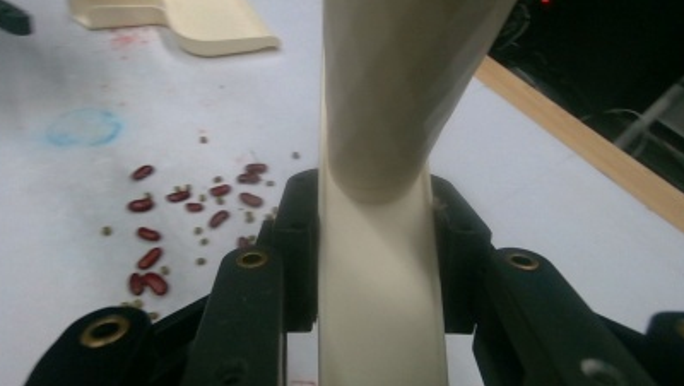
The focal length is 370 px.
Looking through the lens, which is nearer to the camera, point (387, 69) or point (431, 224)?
point (387, 69)

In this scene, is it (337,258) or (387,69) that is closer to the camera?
(387,69)

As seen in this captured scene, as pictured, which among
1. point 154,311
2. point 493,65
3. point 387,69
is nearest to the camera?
point 387,69

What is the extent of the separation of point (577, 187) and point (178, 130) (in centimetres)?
35.7

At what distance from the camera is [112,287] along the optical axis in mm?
210

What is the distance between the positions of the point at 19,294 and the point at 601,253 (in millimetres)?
397

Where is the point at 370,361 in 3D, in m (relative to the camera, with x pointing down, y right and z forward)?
(0.034, 0.006, 0.074)

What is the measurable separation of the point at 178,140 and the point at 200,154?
0.023 metres

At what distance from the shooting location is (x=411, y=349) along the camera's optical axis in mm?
75

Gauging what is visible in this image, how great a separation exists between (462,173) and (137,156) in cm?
26.4

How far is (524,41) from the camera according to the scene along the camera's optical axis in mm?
1813

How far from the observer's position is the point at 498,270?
70mm

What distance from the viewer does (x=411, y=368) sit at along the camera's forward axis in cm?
7.4

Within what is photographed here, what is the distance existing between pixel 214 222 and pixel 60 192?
0.342 feet

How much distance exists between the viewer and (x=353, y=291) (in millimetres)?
81

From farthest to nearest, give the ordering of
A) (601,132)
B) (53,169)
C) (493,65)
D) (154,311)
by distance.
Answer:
(601,132), (493,65), (53,169), (154,311)

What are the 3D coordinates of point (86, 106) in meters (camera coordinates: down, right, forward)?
(-0.070, -0.207, 0.295)

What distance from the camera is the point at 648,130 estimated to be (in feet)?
4.551

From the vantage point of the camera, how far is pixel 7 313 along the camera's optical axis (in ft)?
0.632

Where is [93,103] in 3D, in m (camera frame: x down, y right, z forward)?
(-0.074, -0.204, 0.299)

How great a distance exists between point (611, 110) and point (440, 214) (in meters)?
1.789

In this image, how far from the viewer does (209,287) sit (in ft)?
0.726

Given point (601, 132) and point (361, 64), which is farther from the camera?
point (601, 132)
